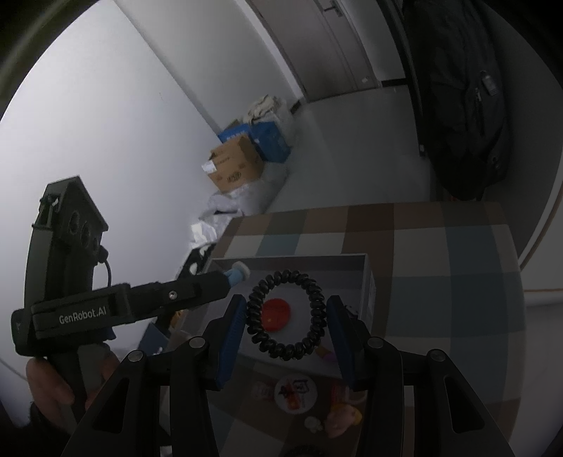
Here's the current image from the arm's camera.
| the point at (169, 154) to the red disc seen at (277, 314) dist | 107 centimeters |
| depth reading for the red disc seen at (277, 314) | 23 centimeters |
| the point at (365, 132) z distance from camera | 118 centimeters |
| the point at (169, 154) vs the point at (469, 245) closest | The point at (469, 245) |
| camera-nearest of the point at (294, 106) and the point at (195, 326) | The point at (195, 326) |
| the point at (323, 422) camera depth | 14 centimeters |
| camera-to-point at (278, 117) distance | 125 centimeters |
